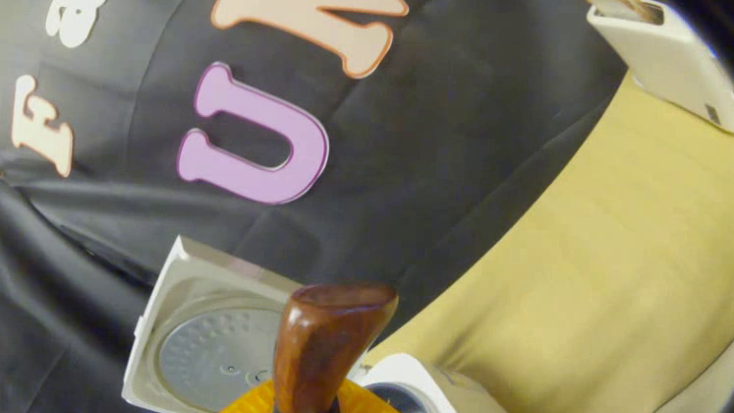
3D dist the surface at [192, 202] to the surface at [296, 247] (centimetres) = 25.5
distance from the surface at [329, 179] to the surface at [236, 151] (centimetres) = 19.0
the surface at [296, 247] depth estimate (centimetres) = 66.1
